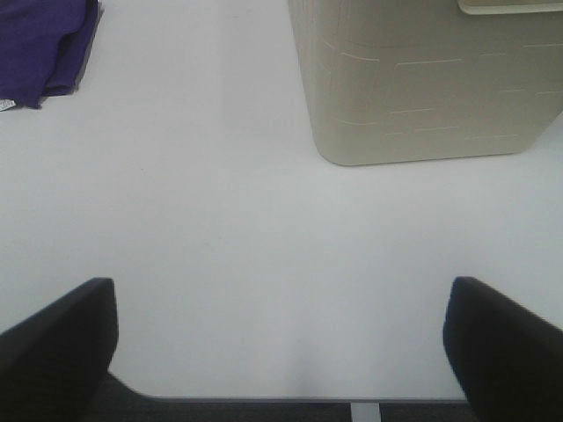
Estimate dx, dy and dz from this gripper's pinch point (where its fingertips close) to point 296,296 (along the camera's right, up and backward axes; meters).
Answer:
(0.012, -0.047, -0.223)

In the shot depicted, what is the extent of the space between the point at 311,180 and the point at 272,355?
160mm

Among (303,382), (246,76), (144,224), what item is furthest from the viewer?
(246,76)

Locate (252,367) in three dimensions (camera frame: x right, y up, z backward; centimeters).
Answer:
(-2.1, -12.2, -31.4)

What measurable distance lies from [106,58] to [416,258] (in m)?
0.40

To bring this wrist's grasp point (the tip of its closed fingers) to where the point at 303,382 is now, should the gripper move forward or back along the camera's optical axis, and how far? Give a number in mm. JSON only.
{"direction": "forward", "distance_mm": 188}

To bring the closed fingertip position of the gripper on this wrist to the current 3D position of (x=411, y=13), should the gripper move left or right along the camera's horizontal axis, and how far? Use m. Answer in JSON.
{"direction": "right", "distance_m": 0.077}

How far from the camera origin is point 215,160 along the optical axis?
419 millimetres

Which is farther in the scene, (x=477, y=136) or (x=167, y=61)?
(x=167, y=61)

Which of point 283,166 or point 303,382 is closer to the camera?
point 303,382

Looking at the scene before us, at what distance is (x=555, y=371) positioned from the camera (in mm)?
79

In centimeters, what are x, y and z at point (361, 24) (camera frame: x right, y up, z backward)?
(4.8, 10.5, -27.0)

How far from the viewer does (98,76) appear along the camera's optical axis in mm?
485

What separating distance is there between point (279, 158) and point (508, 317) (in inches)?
13.19

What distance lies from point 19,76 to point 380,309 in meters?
0.42

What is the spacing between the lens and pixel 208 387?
12.11 inches

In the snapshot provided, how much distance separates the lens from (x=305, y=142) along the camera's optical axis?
0.43m

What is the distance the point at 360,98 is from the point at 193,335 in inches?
8.45

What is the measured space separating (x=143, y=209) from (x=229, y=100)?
15.1 centimetres

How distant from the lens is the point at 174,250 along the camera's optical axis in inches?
14.43

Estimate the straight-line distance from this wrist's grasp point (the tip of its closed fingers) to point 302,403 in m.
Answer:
0.21

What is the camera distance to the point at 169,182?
405 millimetres

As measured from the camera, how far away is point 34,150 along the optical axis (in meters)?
0.43

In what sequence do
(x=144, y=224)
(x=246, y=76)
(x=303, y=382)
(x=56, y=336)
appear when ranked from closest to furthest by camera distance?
(x=56, y=336)
(x=303, y=382)
(x=144, y=224)
(x=246, y=76)

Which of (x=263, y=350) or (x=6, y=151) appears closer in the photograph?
(x=263, y=350)

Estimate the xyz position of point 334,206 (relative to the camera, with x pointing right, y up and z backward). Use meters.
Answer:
(0.047, -0.009, -0.390)

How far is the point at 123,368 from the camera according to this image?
315mm
